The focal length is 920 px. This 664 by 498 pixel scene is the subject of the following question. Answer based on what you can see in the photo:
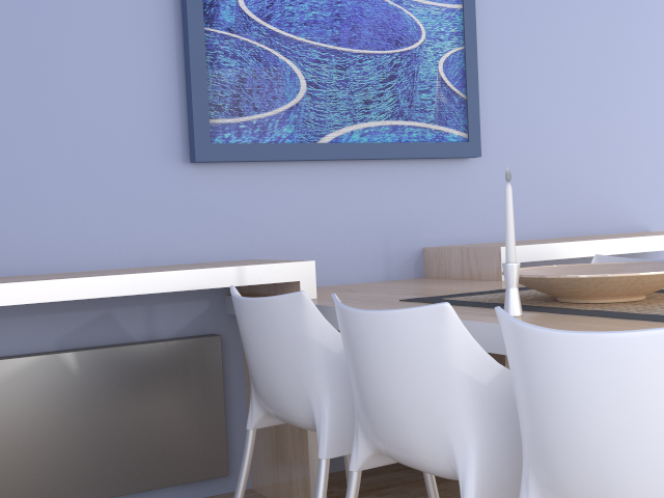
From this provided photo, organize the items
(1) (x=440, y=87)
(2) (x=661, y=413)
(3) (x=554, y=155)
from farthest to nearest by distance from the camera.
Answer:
1. (3) (x=554, y=155)
2. (1) (x=440, y=87)
3. (2) (x=661, y=413)

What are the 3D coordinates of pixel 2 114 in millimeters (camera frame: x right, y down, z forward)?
(-1055, -431, 2897)

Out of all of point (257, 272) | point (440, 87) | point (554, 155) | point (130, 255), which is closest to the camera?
point (257, 272)

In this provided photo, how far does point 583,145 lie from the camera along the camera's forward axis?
418 cm

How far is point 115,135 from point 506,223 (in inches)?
58.8

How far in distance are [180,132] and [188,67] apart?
22 centimetres

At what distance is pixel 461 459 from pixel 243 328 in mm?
856

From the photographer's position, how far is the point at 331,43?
11.3ft

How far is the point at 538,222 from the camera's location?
4050mm

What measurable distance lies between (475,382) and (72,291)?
4.12 feet

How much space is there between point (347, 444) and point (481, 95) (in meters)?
2.01

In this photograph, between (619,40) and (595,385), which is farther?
(619,40)

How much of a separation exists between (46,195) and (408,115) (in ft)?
4.70

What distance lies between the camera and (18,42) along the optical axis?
292 cm

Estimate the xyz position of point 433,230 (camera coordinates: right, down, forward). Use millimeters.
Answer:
(407, -72, 3764)

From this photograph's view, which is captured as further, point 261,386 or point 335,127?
point 335,127

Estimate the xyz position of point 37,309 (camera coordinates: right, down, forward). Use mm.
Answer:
(-963, 198, 2952)

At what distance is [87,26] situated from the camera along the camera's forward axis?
3041 millimetres

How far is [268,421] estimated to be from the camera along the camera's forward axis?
8.82ft

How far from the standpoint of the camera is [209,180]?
3.26 meters

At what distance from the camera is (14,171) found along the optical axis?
9.56 ft

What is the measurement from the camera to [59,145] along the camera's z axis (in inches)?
118

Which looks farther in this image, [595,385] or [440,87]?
[440,87]
